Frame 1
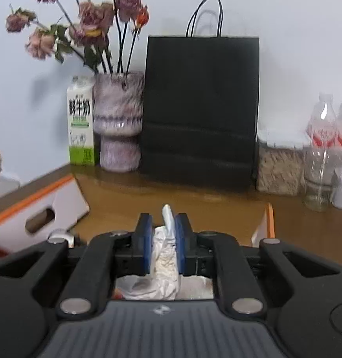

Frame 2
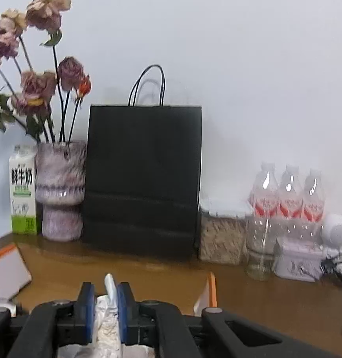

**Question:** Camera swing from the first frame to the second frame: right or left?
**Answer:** Right.

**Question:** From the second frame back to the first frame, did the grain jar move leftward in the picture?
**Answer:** No.

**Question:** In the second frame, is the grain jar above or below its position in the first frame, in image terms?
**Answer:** Below.

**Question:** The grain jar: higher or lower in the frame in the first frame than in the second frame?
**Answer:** Higher.

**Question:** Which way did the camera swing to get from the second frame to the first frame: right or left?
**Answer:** Left.

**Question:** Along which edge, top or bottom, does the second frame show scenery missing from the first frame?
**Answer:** Top.

